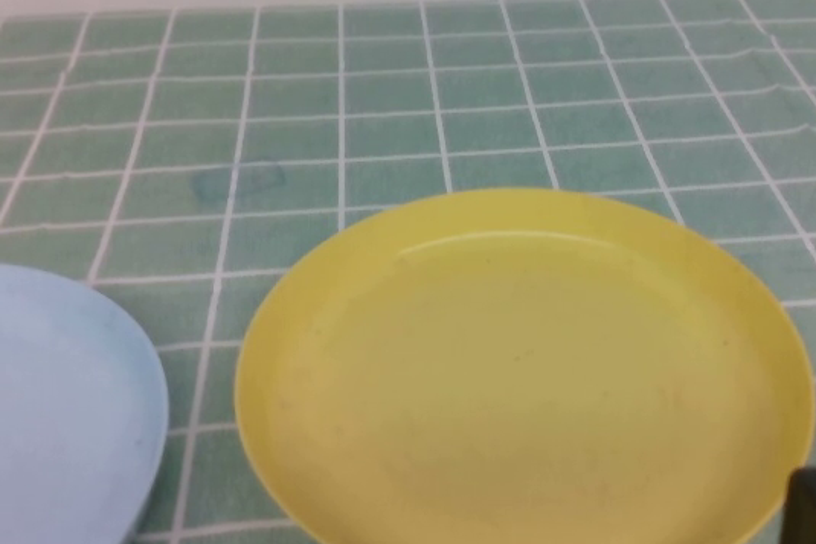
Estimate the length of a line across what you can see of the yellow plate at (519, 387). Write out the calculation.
Real size ≈ 18.6 cm
Edges: (235, 401), (815, 401)
Apparent size = 815 - 235 = 580 px
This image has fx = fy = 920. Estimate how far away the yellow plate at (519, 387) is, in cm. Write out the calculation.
Distance = focal length × real size / apparent size = 920 × 18.6 / 580 = 29.5 cm
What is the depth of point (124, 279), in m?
0.358
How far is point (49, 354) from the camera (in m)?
0.329
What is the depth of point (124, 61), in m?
0.474
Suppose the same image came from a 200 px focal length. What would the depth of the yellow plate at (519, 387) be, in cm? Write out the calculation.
Distance = focal length × real size / apparent size = 200 × 18.6 / 580 = 6.4 cm
